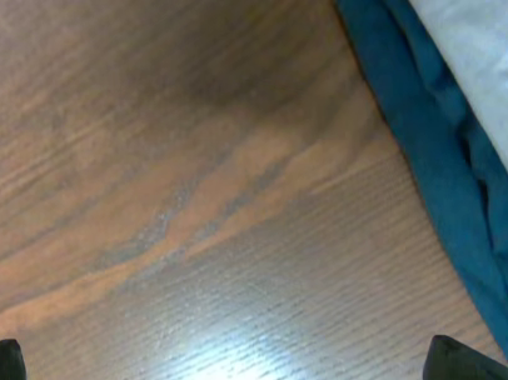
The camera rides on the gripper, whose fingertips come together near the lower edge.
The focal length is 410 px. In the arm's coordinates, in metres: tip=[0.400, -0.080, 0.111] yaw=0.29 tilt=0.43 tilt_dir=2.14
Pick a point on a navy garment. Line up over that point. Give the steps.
Navy garment: pixel (493, 244)
Spot straight below the gripper: (251, 284)
Error right in the picture ≈ 0.117 m
Error up in the picture ≈ 0.025 m
Picture right, in the arm's axes = (cos(yaw), sin(yaw)) = (cos(0.29), sin(0.29)) = (0.958, 0.286)
Picture up, in the arm's axes = (-sin(yaw), cos(yaw)) = (-0.286, 0.958)
Move = error right × picture right + error up × picture up = 0.117 × (0.958, 0.286) + 0.025 × (-0.286, 0.958) = (0.105, 0.057) m
New position = tip + move = (0.400, -0.080) + (0.105, 0.057) = (0.505, -0.023) m
Distance to move = √(0.105² + 0.057²) = 0.119 m
Lined up before the move (within 0.02 m)? 0.119 ≥ 0.02, so no
